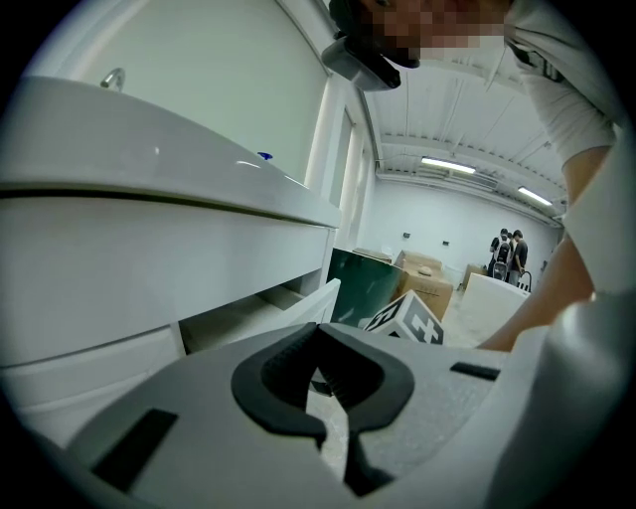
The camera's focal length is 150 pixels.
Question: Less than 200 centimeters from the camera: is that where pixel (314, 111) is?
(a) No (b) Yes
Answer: (b) Yes

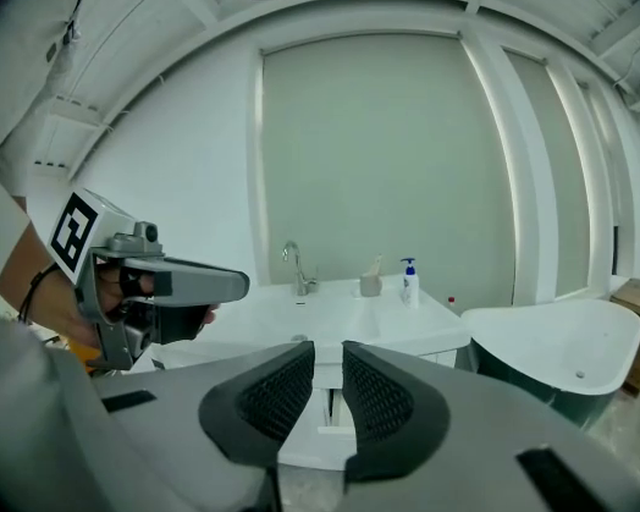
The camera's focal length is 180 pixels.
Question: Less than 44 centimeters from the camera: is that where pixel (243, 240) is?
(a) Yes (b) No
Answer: (b) No

